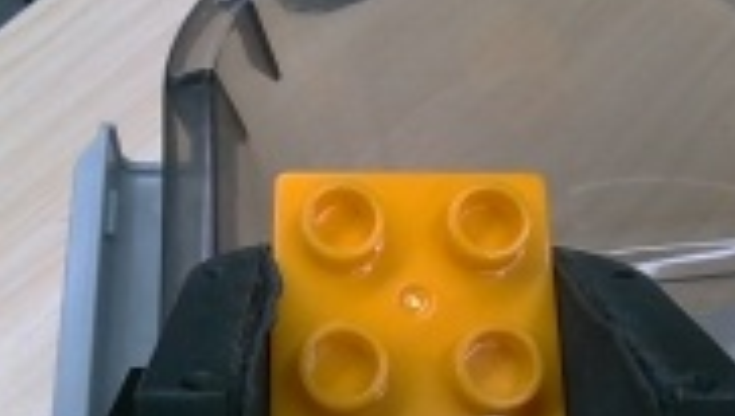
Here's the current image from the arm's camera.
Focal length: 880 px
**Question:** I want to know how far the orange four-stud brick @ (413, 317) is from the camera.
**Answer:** About 4.1 inches.

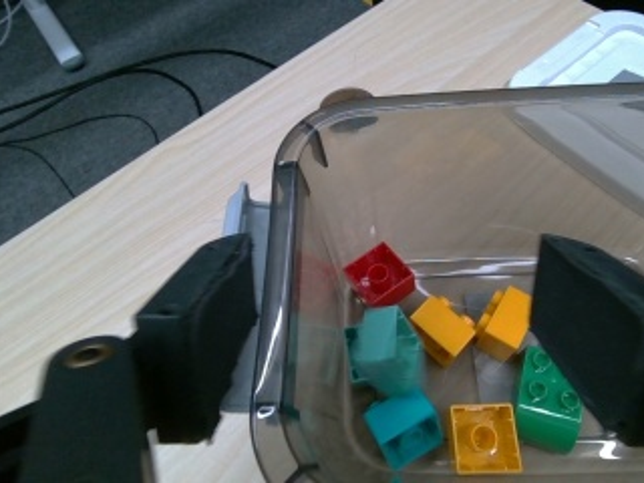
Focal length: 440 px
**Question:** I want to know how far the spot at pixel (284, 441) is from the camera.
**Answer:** About 5.1 inches.

